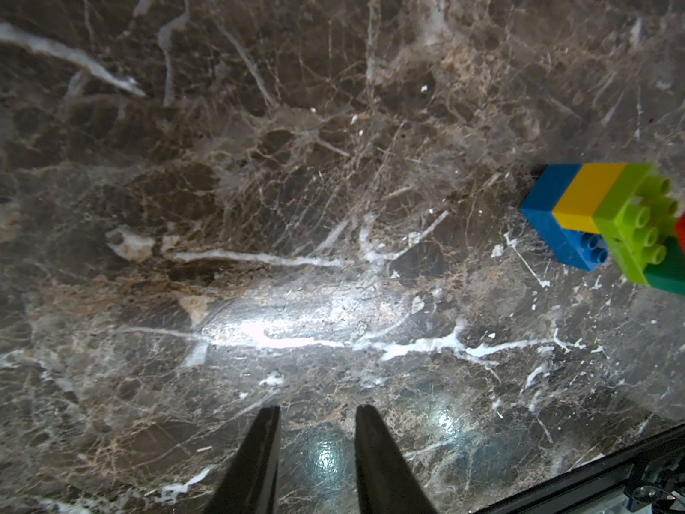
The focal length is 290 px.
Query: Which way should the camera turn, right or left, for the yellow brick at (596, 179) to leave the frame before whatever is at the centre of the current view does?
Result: left
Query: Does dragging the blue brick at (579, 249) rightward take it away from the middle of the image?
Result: yes
